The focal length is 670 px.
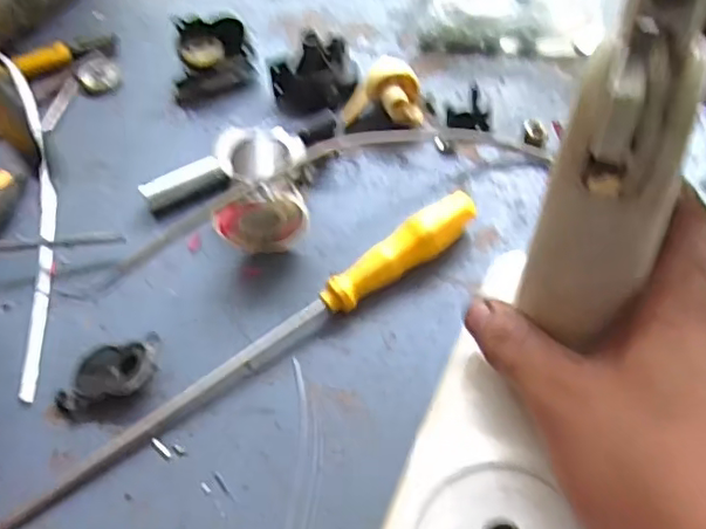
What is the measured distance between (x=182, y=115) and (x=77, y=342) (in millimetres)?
190

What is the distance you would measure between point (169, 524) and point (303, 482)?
0.07m

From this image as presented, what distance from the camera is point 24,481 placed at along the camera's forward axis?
335 mm

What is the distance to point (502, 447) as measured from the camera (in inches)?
10.88

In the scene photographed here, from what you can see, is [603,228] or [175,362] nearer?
[603,228]

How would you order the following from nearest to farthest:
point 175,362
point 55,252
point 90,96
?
1. point 175,362
2. point 55,252
3. point 90,96

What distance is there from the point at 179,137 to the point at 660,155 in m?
0.35

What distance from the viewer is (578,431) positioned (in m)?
0.24

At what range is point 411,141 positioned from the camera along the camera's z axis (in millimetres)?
450

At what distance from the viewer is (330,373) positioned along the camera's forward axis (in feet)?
1.17

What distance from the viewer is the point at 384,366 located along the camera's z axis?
0.36 meters

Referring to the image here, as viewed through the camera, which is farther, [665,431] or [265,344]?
[265,344]

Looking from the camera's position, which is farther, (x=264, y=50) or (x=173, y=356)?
(x=264, y=50)

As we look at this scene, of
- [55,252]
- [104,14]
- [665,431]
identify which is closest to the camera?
[665,431]

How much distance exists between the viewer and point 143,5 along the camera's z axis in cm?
55.7

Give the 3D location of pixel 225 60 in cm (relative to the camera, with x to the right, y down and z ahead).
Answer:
(-9.2, -14.8, 48.5)

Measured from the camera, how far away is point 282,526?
0.32 metres

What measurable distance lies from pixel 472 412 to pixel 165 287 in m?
0.20

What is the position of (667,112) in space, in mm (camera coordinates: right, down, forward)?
(96, -46, 203)

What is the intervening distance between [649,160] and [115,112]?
0.39 metres

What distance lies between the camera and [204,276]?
1.320 feet

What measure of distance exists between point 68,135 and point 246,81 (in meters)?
0.13

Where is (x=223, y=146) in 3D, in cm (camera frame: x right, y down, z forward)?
(-7.9, -7.1, 40.7)
